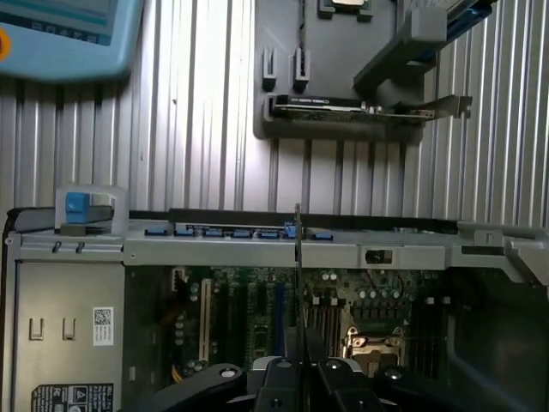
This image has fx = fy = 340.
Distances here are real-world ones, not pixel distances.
the point at [285, 226] to the point at [245, 163] straight line	3.4 inches
camera proximity the point at [545, 262] vs the point at [314, 63]	the point at [545, 262]
distance from camera to the point at [158, 27]	14.9 inches
depth to the point at [234, 221]	14.9 inches
estimated 3D distance, the point at [234, 221] to the point at [256, 87]	6.1 inches
camera-to-point at [245, 163] distance	15.5 inches
the point at [285, 226] distance from lens	14.8 inches
